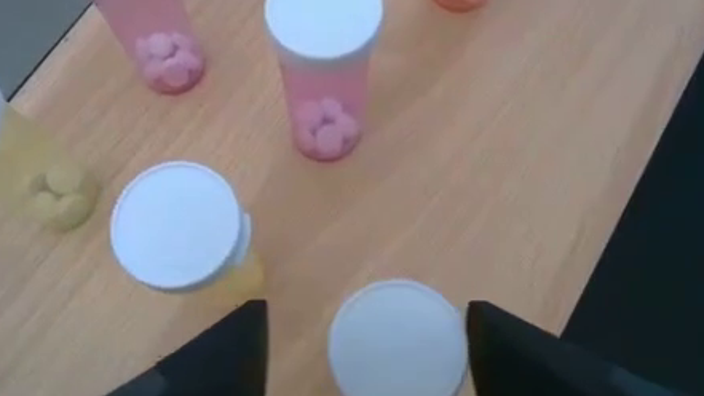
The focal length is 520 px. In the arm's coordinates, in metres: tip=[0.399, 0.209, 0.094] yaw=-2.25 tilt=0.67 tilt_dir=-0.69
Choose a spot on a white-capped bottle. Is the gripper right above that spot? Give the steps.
White-capped bottle: at (398, 350)
Spot straight below the gripper: (366, 331)
Gap right in the image ≈ 0.005 m
Gap up in the image ≈ -0.005 m
Image right, in the arm's axes = (cos(yaw), sin(yaw)) = (cos(-2.25), sin(-2.25)) = (-0.628, -0.778)
Image up, in the arm's axes = (-sin(yaw), cos(yaw)) = (0.778, -0.628)
Move = gap right × image right + gap up × image up = 0.005 × (-0.628, -0.778) + (-0.005) × (0.778, -0.628) = (-0.007, -0.001) m
New position = tip + move = (0.399, 0.209) + (-0.007, -0.001) = (0.392, 0.208) m
Length of the move = √((-0.007)² + (-0.001)²) = 0.007 m
Lined up (within 0.02 m)? 0.007 < 0.02, so yes
